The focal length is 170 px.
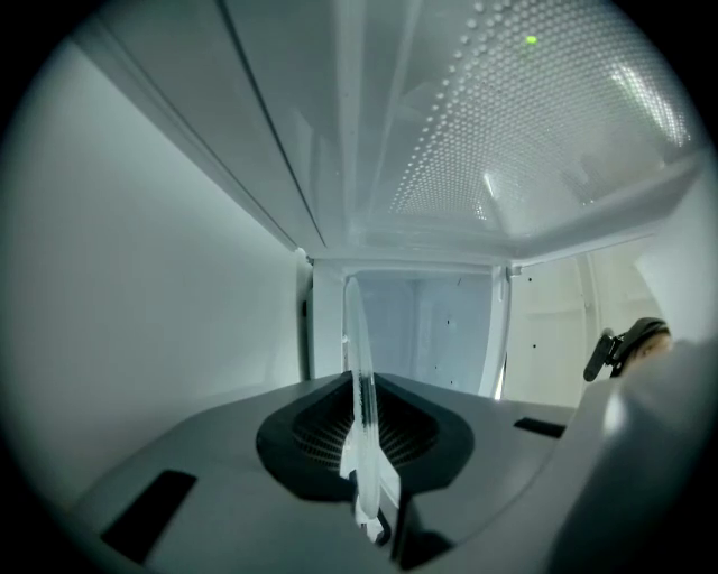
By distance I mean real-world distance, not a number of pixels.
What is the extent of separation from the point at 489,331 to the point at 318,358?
0.202m

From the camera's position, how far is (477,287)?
19.5 cm

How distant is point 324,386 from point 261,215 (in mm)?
95

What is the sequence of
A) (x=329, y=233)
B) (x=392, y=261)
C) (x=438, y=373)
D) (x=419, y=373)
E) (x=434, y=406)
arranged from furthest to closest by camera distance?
1. (x=419, y=373)
2. (x=438, y=373)
3. (x=392, y=261)
4. (x=329, y=233)
5. (x=434, y=406)

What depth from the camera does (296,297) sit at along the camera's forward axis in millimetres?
175

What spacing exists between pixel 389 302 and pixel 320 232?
324 mm

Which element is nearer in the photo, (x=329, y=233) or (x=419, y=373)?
(x=329, y=233)

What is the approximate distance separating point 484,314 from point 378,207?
192 millimetres

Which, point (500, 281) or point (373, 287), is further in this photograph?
point (373, 287)

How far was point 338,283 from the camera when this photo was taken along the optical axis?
16.4cm

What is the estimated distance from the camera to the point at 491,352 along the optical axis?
173 mm

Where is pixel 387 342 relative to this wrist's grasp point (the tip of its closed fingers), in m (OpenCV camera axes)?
(0.058, 0.076, 0.287)

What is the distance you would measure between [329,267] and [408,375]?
1.223 ft

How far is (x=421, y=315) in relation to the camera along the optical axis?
1.273 ft

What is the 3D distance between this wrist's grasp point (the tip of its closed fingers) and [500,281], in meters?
0.185

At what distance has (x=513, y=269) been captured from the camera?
16.4 centimetres

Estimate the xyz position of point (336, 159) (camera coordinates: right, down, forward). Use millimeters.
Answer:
(-8, -41, 45)

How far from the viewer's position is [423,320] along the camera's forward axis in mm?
381

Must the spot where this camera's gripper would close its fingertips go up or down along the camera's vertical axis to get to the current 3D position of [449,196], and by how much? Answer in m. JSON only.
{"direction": "up", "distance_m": 0.099}

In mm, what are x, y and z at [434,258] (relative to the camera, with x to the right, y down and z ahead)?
(67, -28, 145)

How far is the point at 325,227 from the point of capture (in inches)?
3.58

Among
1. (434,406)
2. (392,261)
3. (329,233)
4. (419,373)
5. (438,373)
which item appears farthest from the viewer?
(419,373)

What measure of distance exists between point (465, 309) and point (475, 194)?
20.4 cm

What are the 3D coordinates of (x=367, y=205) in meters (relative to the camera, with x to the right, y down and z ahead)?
(0.003, -0.042, 0.079)

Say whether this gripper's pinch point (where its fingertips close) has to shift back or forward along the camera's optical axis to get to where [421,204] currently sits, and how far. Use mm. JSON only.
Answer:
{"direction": "back", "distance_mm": 31}

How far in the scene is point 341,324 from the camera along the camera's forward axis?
0.547ft

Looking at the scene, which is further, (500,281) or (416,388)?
(500,281)
